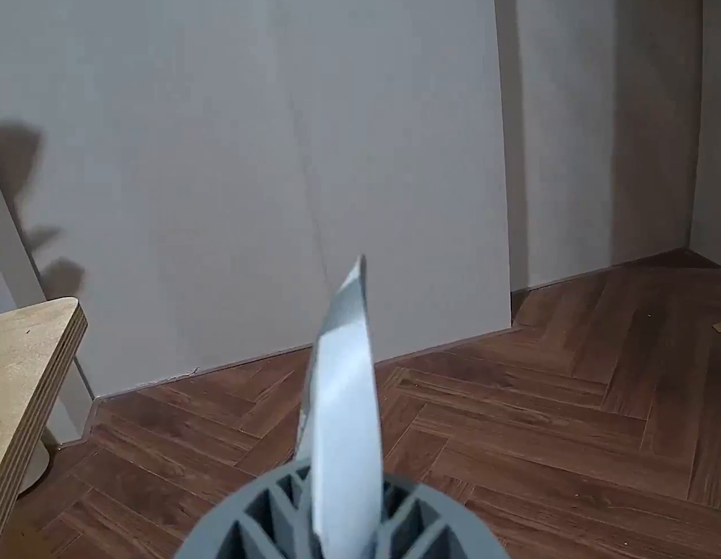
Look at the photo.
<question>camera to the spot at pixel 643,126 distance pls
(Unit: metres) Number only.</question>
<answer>1.703</answer>
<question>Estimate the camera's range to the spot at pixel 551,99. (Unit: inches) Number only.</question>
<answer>63.4</answer>
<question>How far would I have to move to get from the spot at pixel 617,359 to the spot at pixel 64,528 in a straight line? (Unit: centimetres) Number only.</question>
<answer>141.6</answer>
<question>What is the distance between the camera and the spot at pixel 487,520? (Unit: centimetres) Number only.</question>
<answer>102.3</answer>
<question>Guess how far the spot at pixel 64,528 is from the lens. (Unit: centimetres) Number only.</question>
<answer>115.9</answer>
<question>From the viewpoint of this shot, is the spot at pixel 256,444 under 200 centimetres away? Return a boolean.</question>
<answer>True</answer>
